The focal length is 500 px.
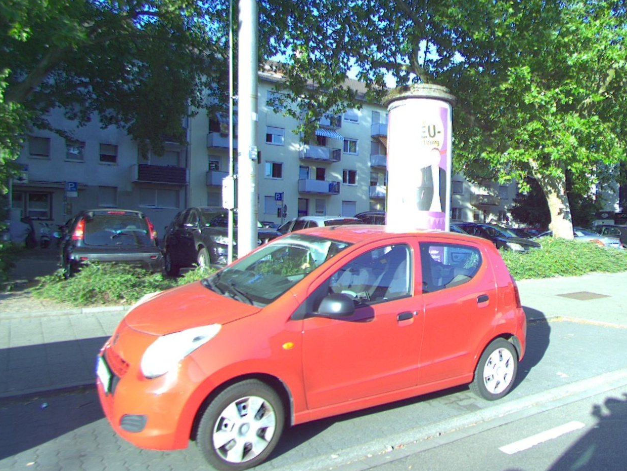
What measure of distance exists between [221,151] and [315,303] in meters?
36.3

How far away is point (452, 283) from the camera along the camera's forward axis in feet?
13.3

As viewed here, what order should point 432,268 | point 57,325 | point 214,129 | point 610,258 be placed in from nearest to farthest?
1. point 432,268
2. point 57,325
3. point 610,258
4. point 214,129

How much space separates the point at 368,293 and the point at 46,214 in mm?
35128

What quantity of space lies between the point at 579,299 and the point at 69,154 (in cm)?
3424

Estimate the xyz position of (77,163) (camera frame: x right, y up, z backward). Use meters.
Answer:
(-15.32, 4.55, -35.23)

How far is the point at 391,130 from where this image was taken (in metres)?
10.8

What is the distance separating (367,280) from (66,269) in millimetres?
5572

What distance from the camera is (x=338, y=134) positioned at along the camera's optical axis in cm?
4246

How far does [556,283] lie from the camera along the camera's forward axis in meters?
11.1

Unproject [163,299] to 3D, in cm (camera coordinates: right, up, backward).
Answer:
(-106, -44, -375)

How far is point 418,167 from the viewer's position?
1042 centimetres

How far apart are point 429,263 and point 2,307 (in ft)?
18.6

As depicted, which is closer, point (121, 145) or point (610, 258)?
point (610, 258)

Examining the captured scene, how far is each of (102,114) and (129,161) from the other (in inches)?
133

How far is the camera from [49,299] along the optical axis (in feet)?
25.1

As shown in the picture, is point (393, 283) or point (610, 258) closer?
point (393, 283)

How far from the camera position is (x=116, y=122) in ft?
105

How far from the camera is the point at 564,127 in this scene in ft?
47.8

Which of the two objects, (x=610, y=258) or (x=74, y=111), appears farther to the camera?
(x=74, y=111)

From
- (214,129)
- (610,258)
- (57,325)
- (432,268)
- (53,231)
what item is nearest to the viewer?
(432,268)

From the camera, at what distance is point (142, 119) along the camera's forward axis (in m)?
27.8

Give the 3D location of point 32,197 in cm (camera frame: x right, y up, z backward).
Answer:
(-1982, 261, -3861)
